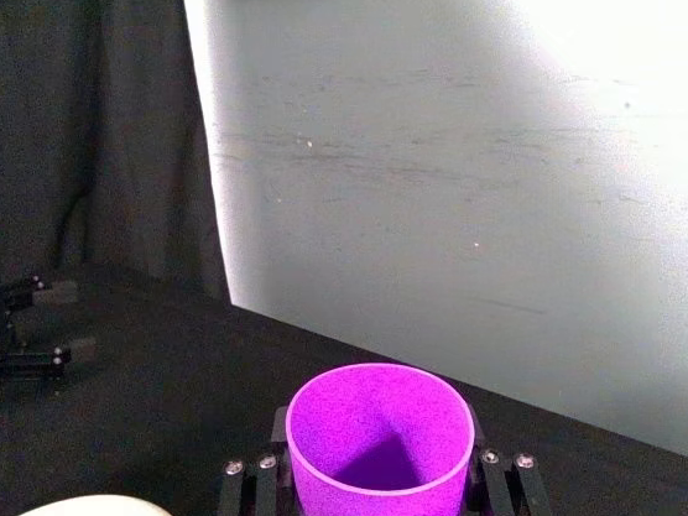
Prompt: Please determine how far apart the spot at pixel (624, 258) and the spot at pixel (342, 184) are. Answer in cm.
Response: Looks like 45.1 cm.

Prompt: distance camera the spot at pixel (684, 89)
Answer in cm.
Response: The depth is 54.4 cm.

Prompt: How far away from the viewer does the spot at pixel (460, 477) sit? Answer in cm.
Response: 12.7 cm, roughly.

Prompt: Which is more close to camera, the spot at pixel (342, 184) or the spot at pixel (624, 258)?
Response: the spot at pixel (624, 258)

Prompt: dist the spot at pixel (528, 413) to the spot at pixel (460, 477)? Answer in cm.
Response: My estimate is 34.4 cm.

Prompt: The spot at pixel (524, 142) vs the spot at pixel (528, 413): how much deeper into the scene is the first? Answer in cm.
Response: Roughly 22.7 cm farther from the camera.

